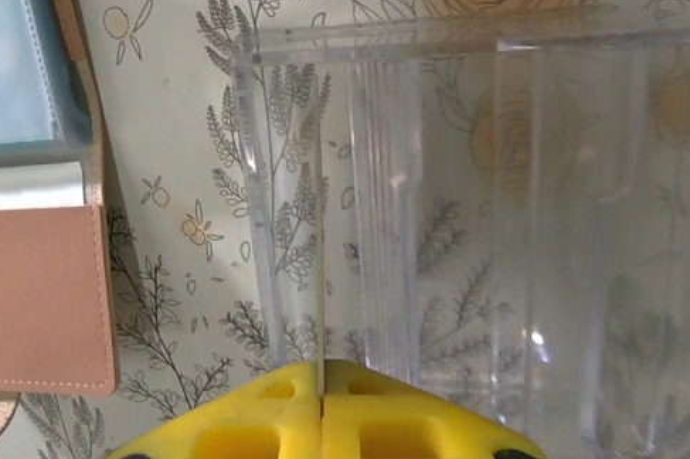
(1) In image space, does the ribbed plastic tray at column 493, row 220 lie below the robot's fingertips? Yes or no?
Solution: No.
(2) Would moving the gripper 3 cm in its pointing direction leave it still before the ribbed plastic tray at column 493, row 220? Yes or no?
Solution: yes
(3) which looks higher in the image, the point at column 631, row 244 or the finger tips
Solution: The point at column 631, row 244 is higher in the image.
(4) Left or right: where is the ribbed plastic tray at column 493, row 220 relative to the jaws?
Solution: Right, as far as I can tell.
